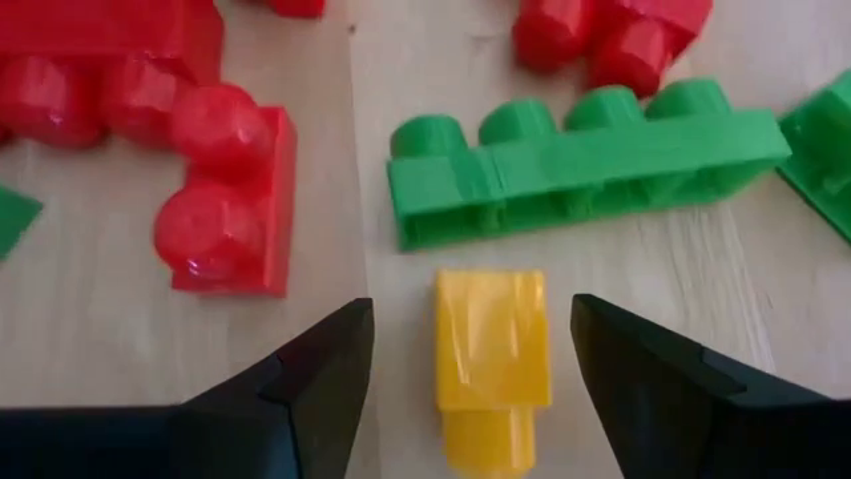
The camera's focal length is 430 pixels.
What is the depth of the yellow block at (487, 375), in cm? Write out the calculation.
Actual span ≈ 3.0 cm
Edges: (438, 375), (549, 375)
Apparent span = 549 − 438 = 111 px
Depth = focal length × actual span / apparent span = 430 × 3.0 / 111 = 11.6 cm
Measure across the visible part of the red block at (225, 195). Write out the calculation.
Actual span ≈ 6.1 cm
Edges: (218, 292), (233, 86)
Apparent span = √((233 − 218)² + (292 − 86)²) = 207 px
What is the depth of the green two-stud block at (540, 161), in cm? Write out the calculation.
Actual span ≈ 12.5 cm
Edges: (391, 186), (777, 124)
Apparent span = √((777 − 391)² + (186 − 124)²) = 391 px
Depth = focal length × actual span / apparent span = 430 × 12.5 / 391 = 13.7 cm
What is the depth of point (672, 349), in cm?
7.5
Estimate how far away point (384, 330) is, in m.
0.145
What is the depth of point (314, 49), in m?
0.170
